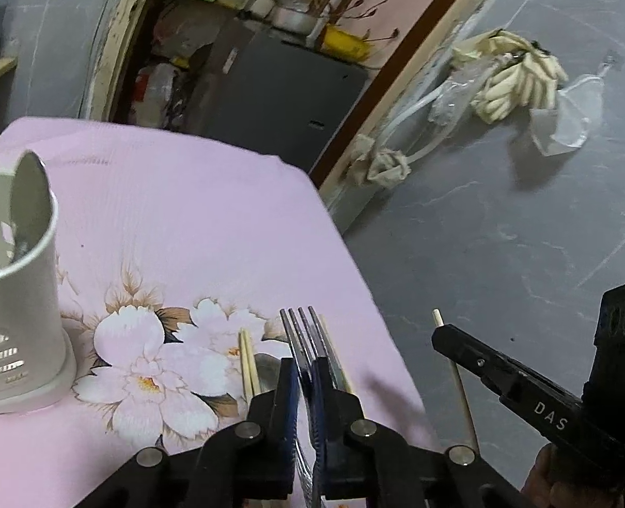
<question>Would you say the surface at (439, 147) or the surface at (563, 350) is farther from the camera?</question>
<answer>The surface at (439, 147).</answer>
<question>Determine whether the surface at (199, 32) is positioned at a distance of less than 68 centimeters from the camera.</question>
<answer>No.</answer>
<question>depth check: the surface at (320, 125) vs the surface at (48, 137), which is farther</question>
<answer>The surface at (320, 125).</answer>
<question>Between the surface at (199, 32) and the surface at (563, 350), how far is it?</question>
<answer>206.0 centimeters.</answer>
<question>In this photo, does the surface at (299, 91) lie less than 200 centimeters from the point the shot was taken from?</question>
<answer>Yes.</answer>
